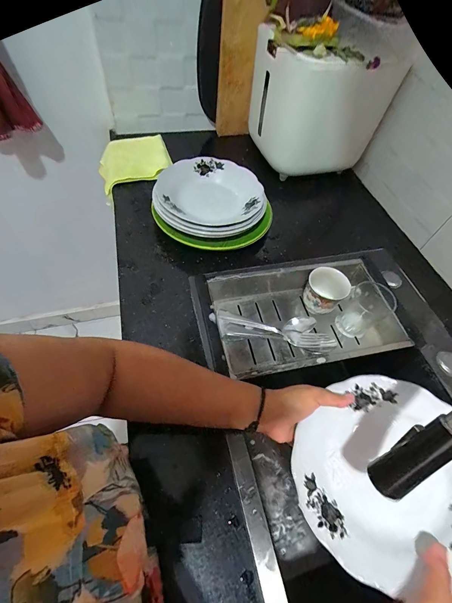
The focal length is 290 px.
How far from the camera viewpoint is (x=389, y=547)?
31.4 centimetres

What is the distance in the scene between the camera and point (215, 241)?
21.67 inches

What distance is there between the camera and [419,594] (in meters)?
0.268

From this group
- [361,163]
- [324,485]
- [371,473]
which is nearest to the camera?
[371,473]

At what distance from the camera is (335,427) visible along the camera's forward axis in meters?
0.382

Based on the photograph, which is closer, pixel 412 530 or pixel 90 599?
pixel 90 599

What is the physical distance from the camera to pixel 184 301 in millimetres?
513

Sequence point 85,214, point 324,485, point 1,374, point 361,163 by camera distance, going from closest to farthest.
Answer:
point 1,374 → point 324,485 → point 361,163 → point 85,214

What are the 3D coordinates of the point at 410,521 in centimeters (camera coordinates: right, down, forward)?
(20.7, 24.7, 32.5)

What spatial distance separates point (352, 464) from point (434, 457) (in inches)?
5.61

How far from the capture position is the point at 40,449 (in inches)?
7.86

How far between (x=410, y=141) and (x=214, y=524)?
0.740 meters

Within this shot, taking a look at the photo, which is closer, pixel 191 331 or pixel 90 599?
pixel 90 599

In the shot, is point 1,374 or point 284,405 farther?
point 284,405

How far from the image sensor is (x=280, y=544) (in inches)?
19.58

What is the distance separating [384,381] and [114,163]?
747mm

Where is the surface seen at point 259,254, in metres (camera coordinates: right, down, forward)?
(0.072, -0.099, 0.614)

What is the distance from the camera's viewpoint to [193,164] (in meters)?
0.598

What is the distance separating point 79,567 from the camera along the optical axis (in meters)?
0.182

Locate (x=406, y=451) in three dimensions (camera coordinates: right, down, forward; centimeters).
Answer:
(16.3, 13.6, 26.2)

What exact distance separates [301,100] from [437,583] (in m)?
0.720

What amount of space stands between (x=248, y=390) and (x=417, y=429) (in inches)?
7.12

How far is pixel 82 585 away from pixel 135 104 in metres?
0.837
